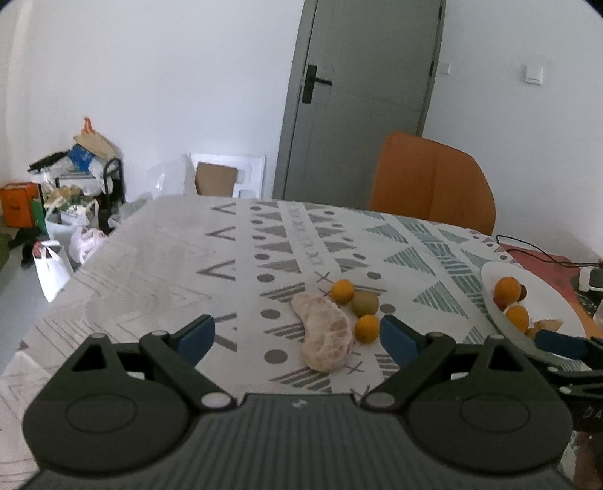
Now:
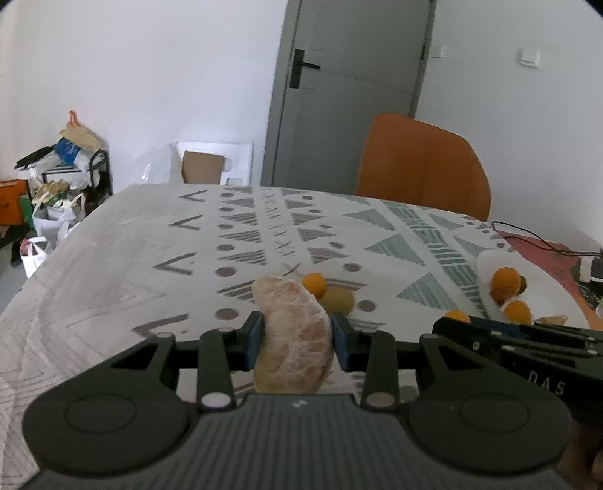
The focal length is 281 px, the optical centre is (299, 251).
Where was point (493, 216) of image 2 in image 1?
[497, 230]
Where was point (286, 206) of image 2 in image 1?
[310, 220]
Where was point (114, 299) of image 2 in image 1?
[164, 300]
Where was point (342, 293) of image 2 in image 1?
[368, 297]
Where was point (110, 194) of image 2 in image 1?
[123, 202]
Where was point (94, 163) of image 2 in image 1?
[108, 170]
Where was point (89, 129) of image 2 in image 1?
[103, 136]
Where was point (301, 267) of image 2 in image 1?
[330, 274]
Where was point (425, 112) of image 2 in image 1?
[432, 127]
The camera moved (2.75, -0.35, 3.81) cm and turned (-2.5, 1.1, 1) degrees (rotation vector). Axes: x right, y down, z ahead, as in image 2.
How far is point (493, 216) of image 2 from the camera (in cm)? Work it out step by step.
Match in image 1: (497, 230)
Lens distortion: too large to triangulate
Estimated depth ≈ 97.2 cm
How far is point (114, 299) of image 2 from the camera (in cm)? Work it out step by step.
Match in image 1: (164, 300)
Lens distortion: too large to triangulate
Estimated depth ≈ 20.0 cm
